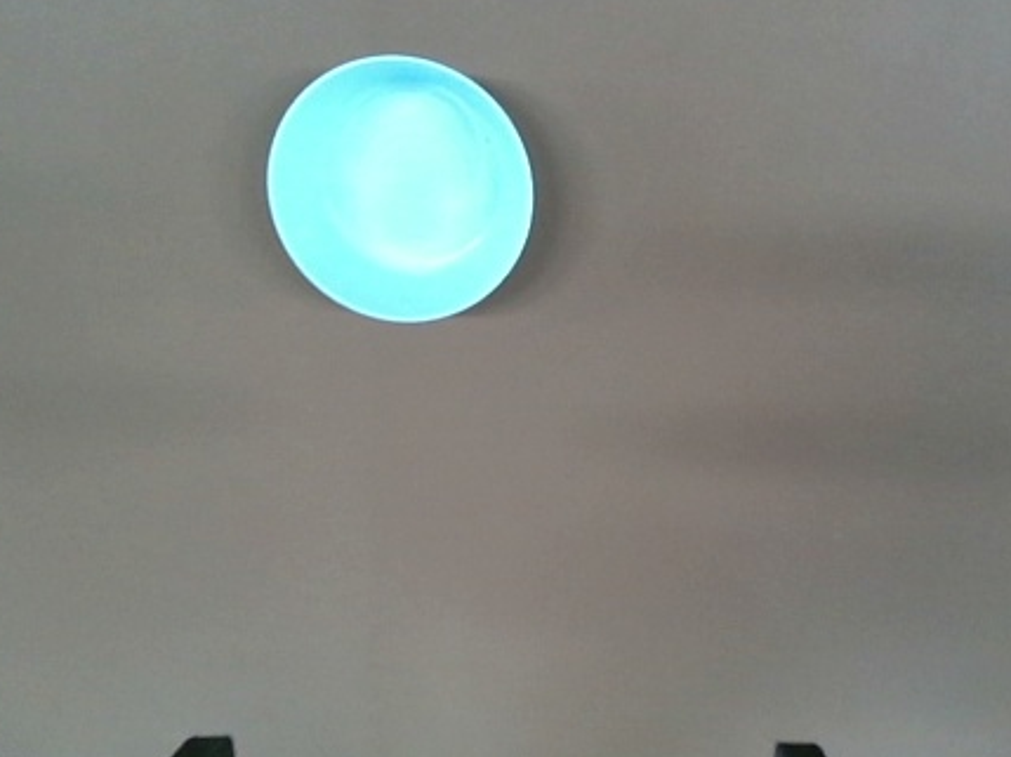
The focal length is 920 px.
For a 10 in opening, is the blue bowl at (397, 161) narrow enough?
Yes.
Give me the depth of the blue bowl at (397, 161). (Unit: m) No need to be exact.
0.45 m.
